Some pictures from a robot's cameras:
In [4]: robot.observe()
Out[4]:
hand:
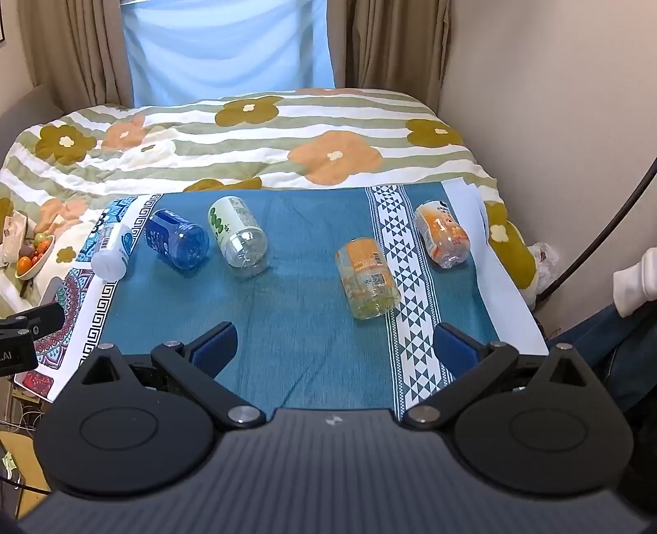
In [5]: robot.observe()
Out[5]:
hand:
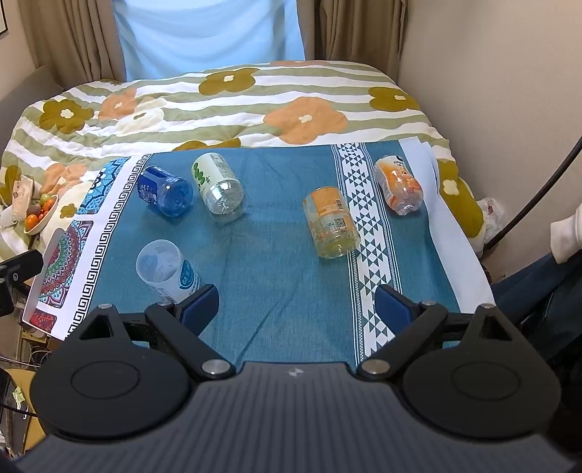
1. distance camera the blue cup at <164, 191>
Approx. 15.0 inches.
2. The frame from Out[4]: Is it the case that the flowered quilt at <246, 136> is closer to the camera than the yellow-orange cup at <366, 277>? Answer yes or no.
No.
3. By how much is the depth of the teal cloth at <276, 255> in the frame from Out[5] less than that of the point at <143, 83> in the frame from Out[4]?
36.4 inches.
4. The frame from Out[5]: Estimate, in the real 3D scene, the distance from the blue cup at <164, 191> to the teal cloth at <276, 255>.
Approx. 7.8 inches.
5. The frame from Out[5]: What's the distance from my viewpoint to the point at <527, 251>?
Approx. 22.5 inches.
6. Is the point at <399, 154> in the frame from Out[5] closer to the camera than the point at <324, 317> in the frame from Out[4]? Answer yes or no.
No.
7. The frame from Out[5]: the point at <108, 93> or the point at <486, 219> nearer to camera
The point at <486, 219>.
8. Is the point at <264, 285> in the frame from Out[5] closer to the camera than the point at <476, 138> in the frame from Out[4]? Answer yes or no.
Yes.
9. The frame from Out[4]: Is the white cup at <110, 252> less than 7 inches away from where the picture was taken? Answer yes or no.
No.
